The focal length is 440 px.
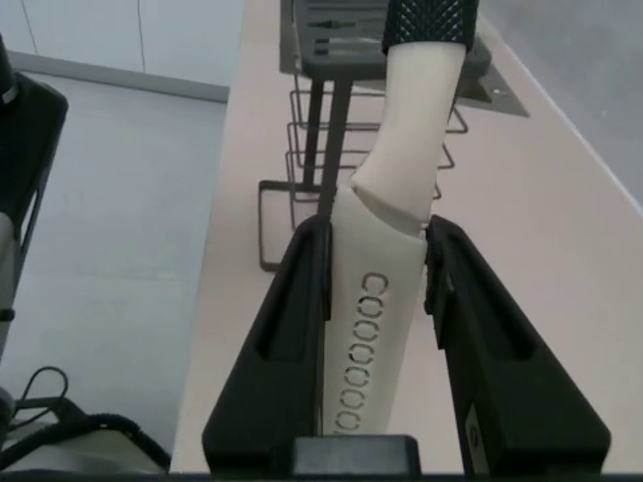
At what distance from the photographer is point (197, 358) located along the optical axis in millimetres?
331

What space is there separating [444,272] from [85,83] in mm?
2129

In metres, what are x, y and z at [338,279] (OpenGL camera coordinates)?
(0.004, -0.010, -0.115)

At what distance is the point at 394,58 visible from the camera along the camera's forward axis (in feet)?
0.329

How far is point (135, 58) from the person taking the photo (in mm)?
1705

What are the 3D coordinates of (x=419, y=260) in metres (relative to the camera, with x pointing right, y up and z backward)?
(0.026, -0.005, -0.113)

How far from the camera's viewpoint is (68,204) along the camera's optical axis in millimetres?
1428

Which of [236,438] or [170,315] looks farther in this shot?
[170,315]

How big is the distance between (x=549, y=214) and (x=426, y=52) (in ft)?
1.631

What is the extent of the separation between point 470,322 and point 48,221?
154.5 centimetres

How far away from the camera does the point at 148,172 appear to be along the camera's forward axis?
1.592 m

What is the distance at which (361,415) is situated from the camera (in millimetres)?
134

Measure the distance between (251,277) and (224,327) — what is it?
0.177ft

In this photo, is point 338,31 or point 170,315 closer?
point 338,31

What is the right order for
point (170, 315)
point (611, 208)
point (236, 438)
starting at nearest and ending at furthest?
point (236, 438) < point (611, 208) < point (170, 315)

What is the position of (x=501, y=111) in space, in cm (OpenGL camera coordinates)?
(29.1, 20.9, -68.6)

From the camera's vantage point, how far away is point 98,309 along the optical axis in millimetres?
1192

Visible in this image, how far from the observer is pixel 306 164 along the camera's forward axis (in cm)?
46.5

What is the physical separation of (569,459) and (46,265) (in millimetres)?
1445

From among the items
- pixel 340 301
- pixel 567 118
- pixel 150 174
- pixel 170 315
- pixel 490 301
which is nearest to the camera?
pixel 490 301

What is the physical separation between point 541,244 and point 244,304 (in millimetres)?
336

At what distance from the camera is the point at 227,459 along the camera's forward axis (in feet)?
0.210

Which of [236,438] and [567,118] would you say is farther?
[567,118]
